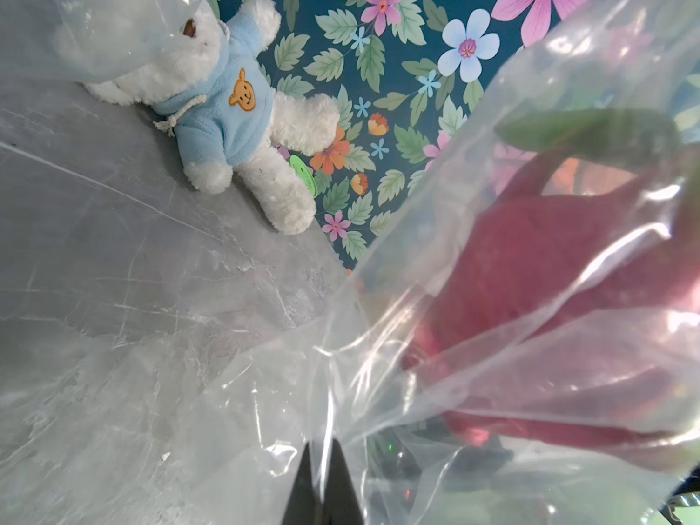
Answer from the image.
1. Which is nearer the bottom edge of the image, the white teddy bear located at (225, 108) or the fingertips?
the fingertips
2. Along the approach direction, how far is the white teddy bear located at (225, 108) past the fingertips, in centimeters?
30.0 cm
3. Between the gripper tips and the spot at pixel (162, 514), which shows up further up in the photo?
the gripper tips
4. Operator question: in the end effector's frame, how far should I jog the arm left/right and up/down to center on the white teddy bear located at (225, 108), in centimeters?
10.6 cm left, then 8.9 cm up
